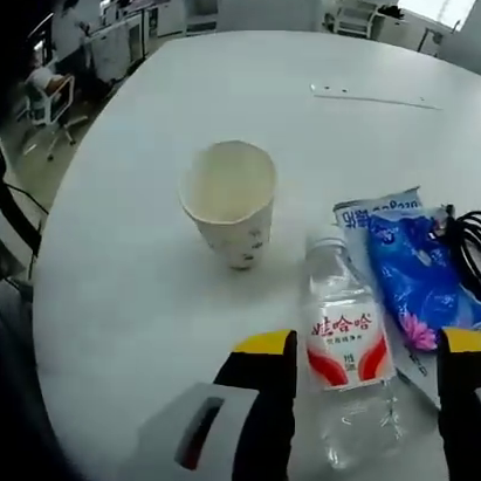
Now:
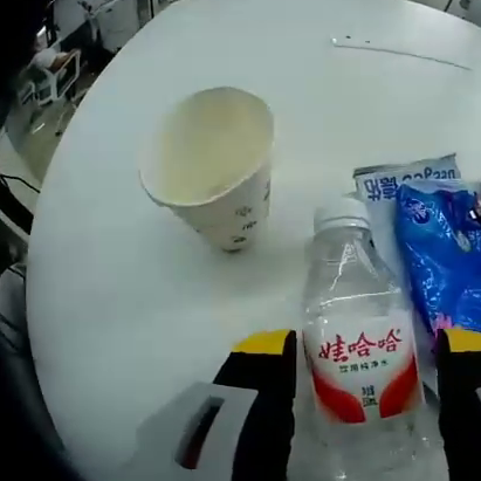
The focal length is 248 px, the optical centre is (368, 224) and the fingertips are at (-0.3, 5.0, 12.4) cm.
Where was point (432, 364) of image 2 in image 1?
[408, 358]
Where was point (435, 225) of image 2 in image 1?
[400, 245]
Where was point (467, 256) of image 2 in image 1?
[428, 269]
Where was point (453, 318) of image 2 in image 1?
[418, 316]
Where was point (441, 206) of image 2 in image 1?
[405, 230]
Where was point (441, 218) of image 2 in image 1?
[405, 239]
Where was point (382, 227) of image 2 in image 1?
[357, 249]
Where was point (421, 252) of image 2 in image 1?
[390, 266]
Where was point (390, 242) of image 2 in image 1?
[364, 260]
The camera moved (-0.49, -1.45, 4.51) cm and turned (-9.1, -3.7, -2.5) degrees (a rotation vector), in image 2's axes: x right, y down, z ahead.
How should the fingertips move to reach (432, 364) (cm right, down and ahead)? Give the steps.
Same point in image 1: (408, 358)
Lens distortion: too large to triangulate
Depth ≈ 13.4 cm
Right of the camera ≈ 4.1 cm
Down from the camera ≈ 8.8 cm
From the fingertips = (right, down, depth) − fingertips = (4.1, 8.8, 13.4) − (-0.3, 5.0, 12.4) = (4.4, 3.8, 1.0) cm
If I closed now, would that point be between the fingertips? no
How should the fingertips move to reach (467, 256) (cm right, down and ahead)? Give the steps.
Same point in image 1: (428, 269)
Lens distortion: too large to triangulate
Depth ≈ 16.4 cm
Right of the camera ≈ 7.0 cm
Down from the camera ≈ 2.3 cm
From the fingertips = (right, down, depth) − fingertips = (7.0, 2.3, 16.4) − (-0.3, 5.0, 12.4) = (7.3, -2.7, 4.0) cm
If I closed now, would that point be between the fingertips? no
